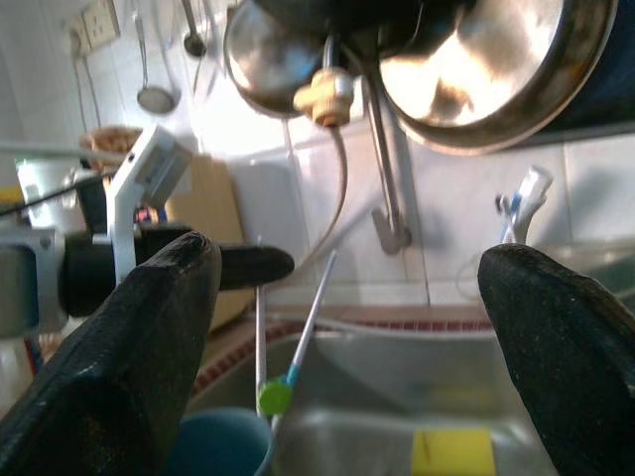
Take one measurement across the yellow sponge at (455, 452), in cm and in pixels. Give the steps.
True size ≈ 9.2 cm
Endpoints: (413, 452), (492, 452)
Size in pixels = 492 - 413 = 79 px
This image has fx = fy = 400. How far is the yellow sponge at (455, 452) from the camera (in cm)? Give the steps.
Distance from the camera = focal length * true size / size in pixels = 400 * 9.2 / 79 = 46.6 cm
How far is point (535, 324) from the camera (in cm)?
7.7
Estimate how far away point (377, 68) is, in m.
0.529
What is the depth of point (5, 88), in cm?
97.7
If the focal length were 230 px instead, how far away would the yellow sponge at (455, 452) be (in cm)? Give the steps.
Distance from the camera = focal length * true size / size in pixels = 230 * 9.2 / 79 = 26.8 cm
